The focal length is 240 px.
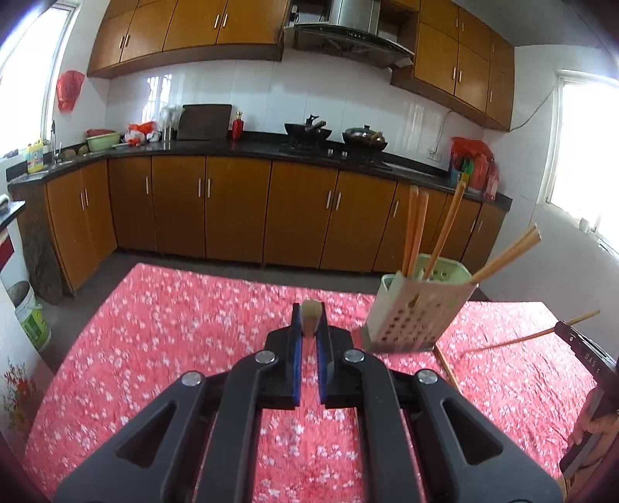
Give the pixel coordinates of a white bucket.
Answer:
(32,317)

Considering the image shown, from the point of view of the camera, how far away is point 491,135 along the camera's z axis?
61.73 inches

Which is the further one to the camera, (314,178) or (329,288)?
(329,288)

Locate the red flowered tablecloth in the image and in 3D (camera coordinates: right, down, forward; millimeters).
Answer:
(173,317), at (-206, 99, 311)

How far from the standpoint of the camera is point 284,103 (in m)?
1.530

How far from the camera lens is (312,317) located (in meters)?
0.105

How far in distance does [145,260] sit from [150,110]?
1258mm

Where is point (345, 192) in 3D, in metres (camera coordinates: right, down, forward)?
(0.213, -0.353, 1.346)

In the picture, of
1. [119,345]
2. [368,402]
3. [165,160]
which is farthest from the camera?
[165,160]

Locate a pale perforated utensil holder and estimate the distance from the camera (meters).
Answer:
(416,314), 0.287 meters

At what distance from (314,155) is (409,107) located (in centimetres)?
107.8

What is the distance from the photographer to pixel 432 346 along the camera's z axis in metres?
0.333

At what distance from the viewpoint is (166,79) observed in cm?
129.0

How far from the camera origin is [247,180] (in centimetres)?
126.0

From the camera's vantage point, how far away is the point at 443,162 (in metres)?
1.825

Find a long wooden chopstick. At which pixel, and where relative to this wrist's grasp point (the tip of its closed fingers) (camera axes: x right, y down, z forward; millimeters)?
[311, 317], offset (1, -5, -25)

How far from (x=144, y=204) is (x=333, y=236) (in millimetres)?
1247

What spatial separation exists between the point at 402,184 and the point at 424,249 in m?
0.537

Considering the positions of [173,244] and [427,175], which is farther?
[427,175]

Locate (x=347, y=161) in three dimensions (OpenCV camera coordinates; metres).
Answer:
(0.227, -0.535, 1.319)

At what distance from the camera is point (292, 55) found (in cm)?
134.0
